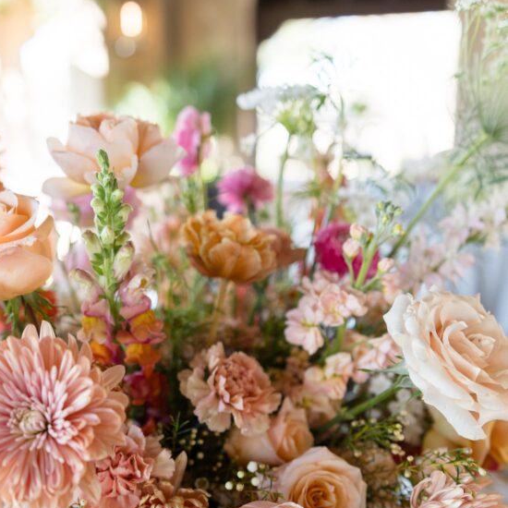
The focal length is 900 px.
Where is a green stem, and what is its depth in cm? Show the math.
Pixel: (440, 189)
Edge pixels: (390, 255), (484, 131)
Apparent size = sqrt((484 - 390)**2 + (255 - 131)**2) = 156 px
Physical size ~ 10.6 cm
Distance from the camera = focal length * physical size / apparent size = 900 * 10.6 / 156 = 61.2 cm
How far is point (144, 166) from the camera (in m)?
0.552
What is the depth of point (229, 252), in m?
0.551
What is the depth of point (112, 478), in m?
0.481
